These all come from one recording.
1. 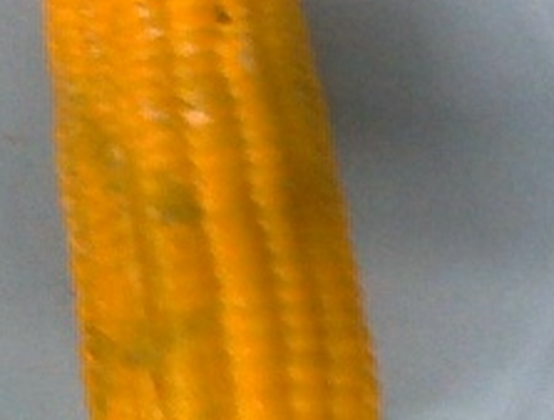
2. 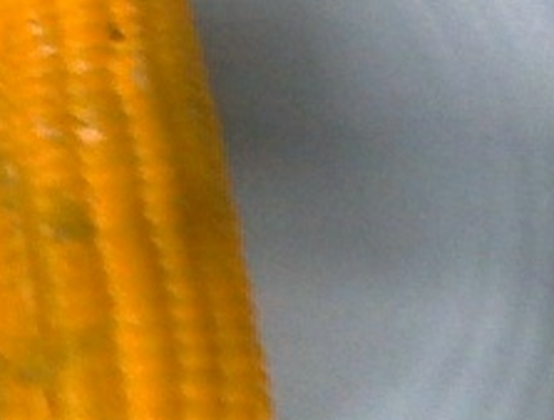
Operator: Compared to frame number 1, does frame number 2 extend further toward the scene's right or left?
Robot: Right
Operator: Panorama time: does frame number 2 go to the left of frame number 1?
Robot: No
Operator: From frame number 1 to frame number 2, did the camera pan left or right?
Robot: Right
